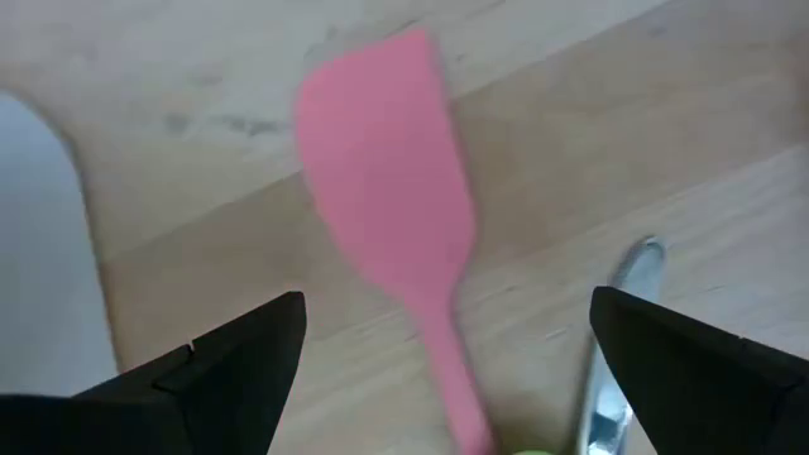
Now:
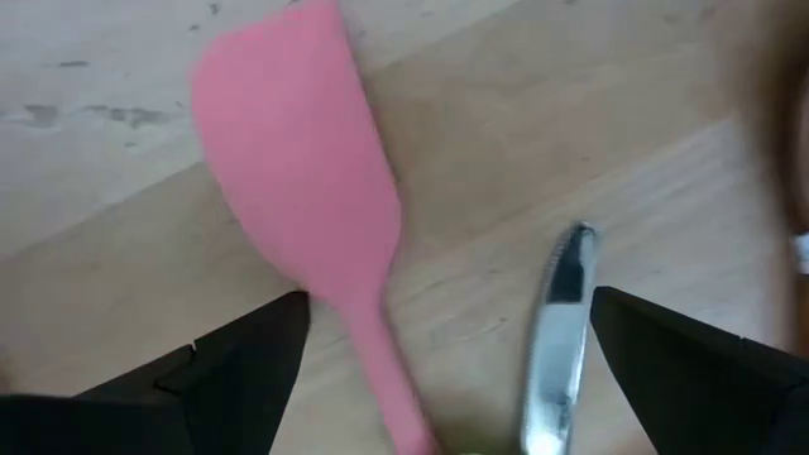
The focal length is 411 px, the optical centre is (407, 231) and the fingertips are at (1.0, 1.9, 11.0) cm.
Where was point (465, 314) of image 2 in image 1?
[531, 319]
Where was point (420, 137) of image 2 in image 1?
[500, 154]
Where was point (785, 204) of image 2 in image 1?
out of view
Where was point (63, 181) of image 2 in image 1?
[186, 183]
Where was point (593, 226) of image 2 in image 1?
[660, 243]
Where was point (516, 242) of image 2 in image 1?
[585, 254]
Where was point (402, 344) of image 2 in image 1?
[469, 345]
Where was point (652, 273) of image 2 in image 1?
[716, 289]
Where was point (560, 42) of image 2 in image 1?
[640, 70]
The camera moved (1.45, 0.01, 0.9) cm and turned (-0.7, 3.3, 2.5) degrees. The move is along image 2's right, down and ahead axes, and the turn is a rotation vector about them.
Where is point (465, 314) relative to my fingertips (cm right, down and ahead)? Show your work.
Match in image 1: (531, 319)
Lens distortion: small
Without the rotation = (531, 319) rotated by (0.7, -3.3, -2.5) degrees = (509, 308)
Shift in x = 509 − 465 = 44 px
Pixels from centre = 509 − 407 = 102 px
Depth = (focal length × move right − pixels from centre × move ahead) ÷ shift = (411 × 1.45 − 102 × 0.9) ÷ 44 = (595.95 − 91.8) ÷ 44 = 504.15 ÷ 44 = 11.5 cm
Right of the camera = (x − centre x) × depth ÷ focal length = (465 − 407) × 11.5 ÷ 411 = 1.6 cm
Down from the camera = (y − centre y) × depth ÷ focal length = (314 − 231) × 11.5 ÷ 411 = 2.3 cm
From the fingertips = (right, down, depth) − fingertips = (1.6, 2.3, 11.5) − (1.0, 1.9, 11.0) = (0.6, 0.4, 0.5) cm
Between the fingers? yes
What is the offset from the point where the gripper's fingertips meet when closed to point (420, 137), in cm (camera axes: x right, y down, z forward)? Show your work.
Match in image 1: (500, 154)
Lens distortion: small
Without the rotation = (500, 154) rotated by (0.7, -3.3, -2.5) degrees = (472, 146)
Shift in x = 472 − 420 = 52 px
Pixels from centre = 472 − 407 = 65 px
Depth = (focal length × move right − pixels from centre × move ahead) ÷ shift = (411 × 1.45 − 65 × 0.9) ÷ 52 = (595.95 − 58.5) ÷ 52 = 537.45 ÷ 52 = 10.3 cm
Right of the camera = (x − centre x) × depth ÷ focal length = (420 − 407) × 10.3 ÷ 411 = 0.3 cm
Down from the camera = (y − centre y) × depth ÷ focal length = (137 − 231) × 10.3 ÷ 411 = -2.4 cm
From the fingertips = (right, down, depth) − fingertips = (0.3, -2.4, 10.3) − (1.0, 1.9, 11.0) = (-0.7, -4.3, -0.7) cm
Between the fingers? no
